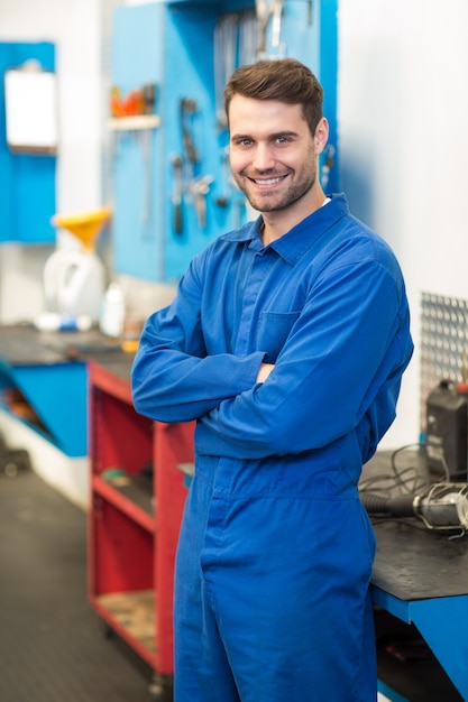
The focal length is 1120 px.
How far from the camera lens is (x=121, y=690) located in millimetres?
3338

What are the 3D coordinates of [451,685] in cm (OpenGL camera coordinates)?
(43, -67, -223)

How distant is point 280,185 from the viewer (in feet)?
6.57

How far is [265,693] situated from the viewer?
192cm

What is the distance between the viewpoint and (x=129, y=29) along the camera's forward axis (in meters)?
4.11

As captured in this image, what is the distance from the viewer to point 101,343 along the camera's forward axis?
13.7ft

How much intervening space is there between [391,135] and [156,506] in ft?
4.06

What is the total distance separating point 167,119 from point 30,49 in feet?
4.73

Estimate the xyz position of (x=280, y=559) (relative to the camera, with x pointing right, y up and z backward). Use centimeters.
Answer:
(8, -36, -191)

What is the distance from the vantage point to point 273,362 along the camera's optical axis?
2.04 m

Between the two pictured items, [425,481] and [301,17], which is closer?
[425,481]

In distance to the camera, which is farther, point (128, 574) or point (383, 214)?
point (128, 574)

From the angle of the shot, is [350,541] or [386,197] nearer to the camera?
[350,541]

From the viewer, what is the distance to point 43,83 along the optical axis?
16.5 ft

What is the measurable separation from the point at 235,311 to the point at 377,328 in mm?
351

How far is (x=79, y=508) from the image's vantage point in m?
5.25

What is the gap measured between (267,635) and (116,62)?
289 cm

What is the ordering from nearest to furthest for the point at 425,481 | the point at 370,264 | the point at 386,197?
the point at 370,264 → the point at 425,481 → the point at 386,197

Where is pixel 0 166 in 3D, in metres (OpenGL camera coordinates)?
(-1.05, 0.83, -5.04)

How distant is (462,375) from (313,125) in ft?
2.76

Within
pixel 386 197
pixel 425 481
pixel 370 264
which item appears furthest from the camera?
pixel 386 197

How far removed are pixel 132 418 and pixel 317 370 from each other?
205 centimetres

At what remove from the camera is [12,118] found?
195 inches
